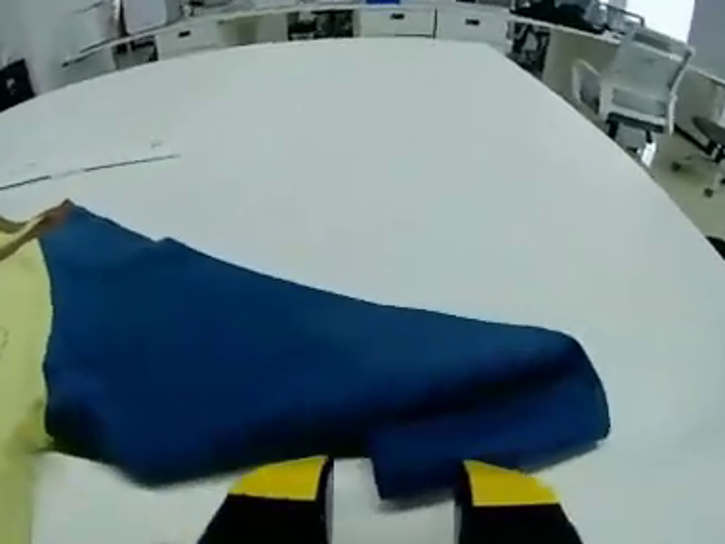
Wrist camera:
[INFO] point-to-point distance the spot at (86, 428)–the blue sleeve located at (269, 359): 9.1 cm
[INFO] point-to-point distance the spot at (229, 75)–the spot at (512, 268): 52.9 cm
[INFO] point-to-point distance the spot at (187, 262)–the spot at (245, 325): 6.2 cm
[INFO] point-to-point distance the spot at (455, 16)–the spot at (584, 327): 215.7 cm
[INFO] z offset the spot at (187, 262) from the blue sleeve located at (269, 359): 4.7 cm
